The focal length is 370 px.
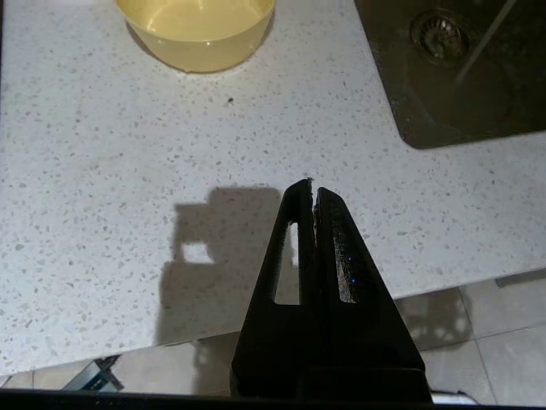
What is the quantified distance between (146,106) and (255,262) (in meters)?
0.145

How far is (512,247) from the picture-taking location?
0.253 m

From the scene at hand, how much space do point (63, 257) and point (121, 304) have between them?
51 mm

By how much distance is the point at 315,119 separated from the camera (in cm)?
28.2

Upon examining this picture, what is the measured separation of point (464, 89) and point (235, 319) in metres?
0.251

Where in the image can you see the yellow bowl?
(195,29)

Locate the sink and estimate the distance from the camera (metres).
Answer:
(506, 85), 0.298 metres

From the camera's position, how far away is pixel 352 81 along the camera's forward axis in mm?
295

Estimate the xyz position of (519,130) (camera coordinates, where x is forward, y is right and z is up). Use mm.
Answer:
(284, 192, 58)

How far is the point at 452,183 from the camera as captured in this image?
26.8cm

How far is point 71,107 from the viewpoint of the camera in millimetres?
277

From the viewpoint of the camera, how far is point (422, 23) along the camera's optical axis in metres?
0.318

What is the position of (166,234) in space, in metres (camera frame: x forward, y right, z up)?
(0.250, -0.072, -0.020)

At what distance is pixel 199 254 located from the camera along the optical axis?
9.69 inches

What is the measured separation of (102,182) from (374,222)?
0.193 meters

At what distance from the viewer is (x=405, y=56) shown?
0.305m
